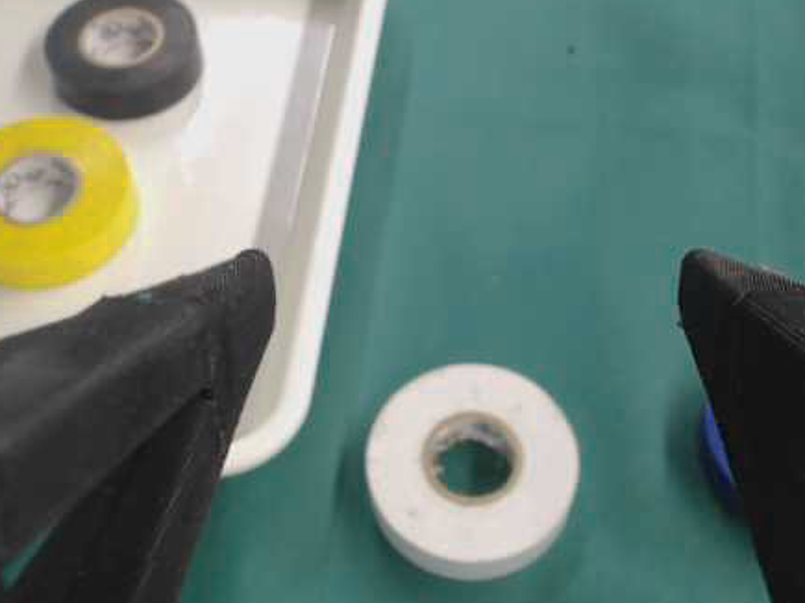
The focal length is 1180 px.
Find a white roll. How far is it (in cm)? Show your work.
Position in the image: (459, 537)
Opposite edges: (472, 365), (472, 579)
Size in the image = 579 − 365 = 214 px
Real size ≈ 7.9 cm
Distance = focal length × real size / size in the image = 1180 × 7.9 / 214 = 43.6 cm
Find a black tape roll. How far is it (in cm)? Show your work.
Position in the image: (121, 50)
Opposite edges: (51, 71), (197, 35)
Size in the image = √((197 − 51)² + (71 − 35)²) = 150 px
Real size ≈ 6.4 cm
Distance = focal length × real size / size in the image = 1180 × 6.4 / 150 = 50.3 cm
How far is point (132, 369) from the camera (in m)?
0.118
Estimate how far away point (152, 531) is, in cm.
13.1
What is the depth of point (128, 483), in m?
0.136
